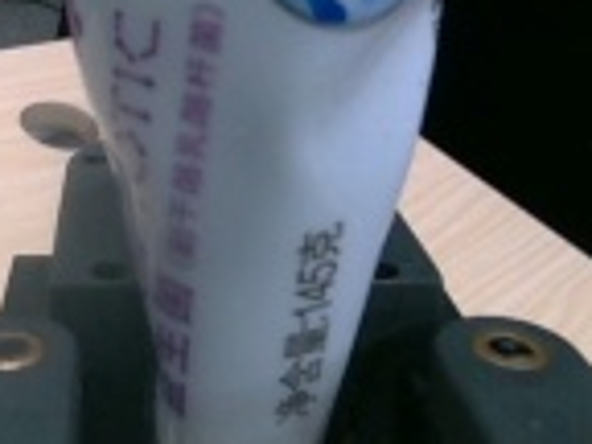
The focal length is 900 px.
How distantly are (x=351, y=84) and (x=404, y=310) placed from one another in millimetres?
31

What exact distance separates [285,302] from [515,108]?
1.295 m

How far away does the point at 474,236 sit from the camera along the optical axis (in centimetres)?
58.3

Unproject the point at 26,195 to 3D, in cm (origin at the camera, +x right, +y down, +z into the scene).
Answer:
(-14.1, -1.3, 45.2)

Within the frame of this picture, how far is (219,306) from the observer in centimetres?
6.9

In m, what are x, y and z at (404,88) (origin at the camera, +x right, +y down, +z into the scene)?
(0.007, -0.009, 0.064)

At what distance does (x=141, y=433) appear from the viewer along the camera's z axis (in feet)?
0.267

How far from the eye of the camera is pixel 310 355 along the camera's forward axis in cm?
7.4

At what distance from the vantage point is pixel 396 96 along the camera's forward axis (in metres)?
0.063

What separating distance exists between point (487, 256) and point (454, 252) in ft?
0.072

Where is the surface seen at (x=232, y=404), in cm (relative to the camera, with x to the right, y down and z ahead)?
(-0.6, 1.5, 7.5)

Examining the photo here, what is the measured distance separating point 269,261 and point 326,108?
0.013m

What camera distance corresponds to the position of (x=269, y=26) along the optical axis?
0.180ft

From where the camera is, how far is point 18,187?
0.456 meters

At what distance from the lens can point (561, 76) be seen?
4.149 ft

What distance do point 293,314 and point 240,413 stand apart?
1.1 centimetres

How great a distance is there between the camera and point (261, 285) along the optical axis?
0.223 feet
